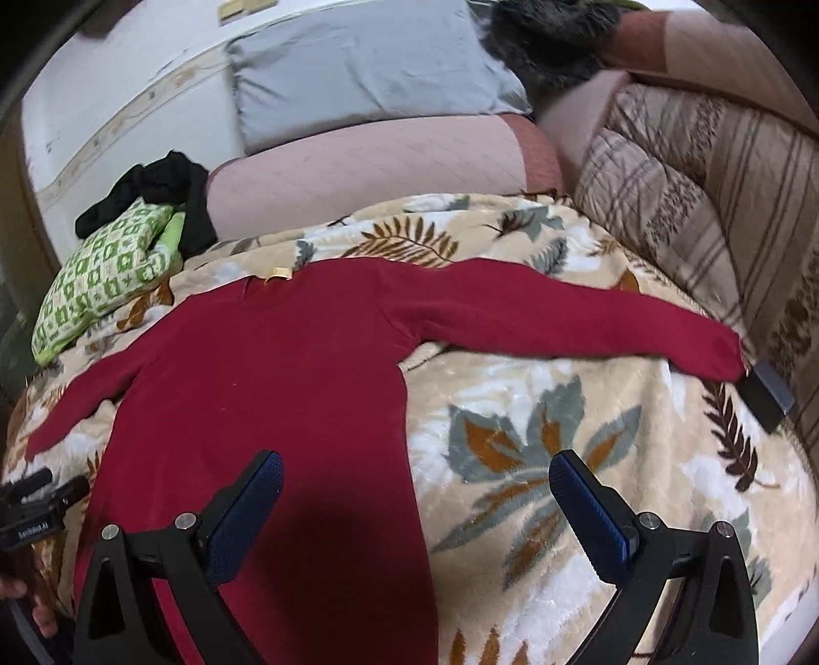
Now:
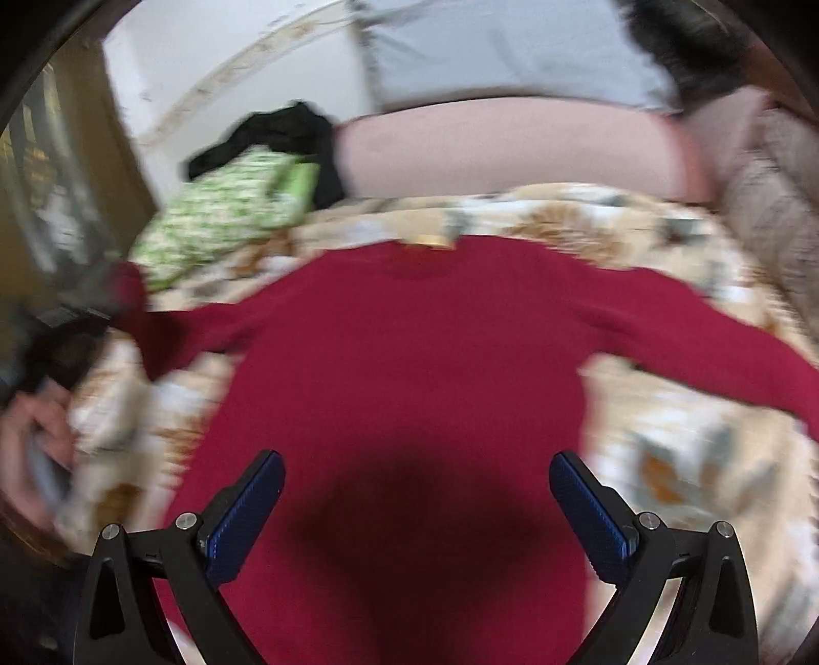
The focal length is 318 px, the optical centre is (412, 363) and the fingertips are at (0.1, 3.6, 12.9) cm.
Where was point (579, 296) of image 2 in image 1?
[402, 297]
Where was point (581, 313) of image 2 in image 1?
[407, 312]
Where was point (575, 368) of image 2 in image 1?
[398, 362]
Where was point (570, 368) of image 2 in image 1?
[395, 363]
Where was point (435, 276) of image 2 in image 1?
[284, 304]
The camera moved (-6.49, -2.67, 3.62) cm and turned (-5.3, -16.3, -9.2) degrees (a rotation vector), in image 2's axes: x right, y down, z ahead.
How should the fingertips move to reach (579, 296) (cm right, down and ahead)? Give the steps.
Match in image 1: (402, 297)
Lens distortion: too large to triangulate
Depth by eye: about 26.4 cm
Right of the camera: about 15.6 cm
Down from the camera: about -6.3 cm
Offset = (right, down, depth) - fingertips = (15.6, -6.3, 26.4) - (0.1, 3.6, 12.9) = (15.5, -9.9, 13.5) cm
Between the fingers? no
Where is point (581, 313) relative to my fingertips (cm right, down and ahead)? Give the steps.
Match in image 1: (407, 312)
Lens distortion: too large to triangulate
Depth by eye: about 24.9 cm
Right of the camera: about 14.9 cm
Down from the camera: about -4.4 cm
Offset = (right, down, depth) - fingertips = (14.9, -4.4, 24.9) - (0.1, 3.6, 12.9) = (14.8, -8.0, 12.0) cm
Between the fingers? no
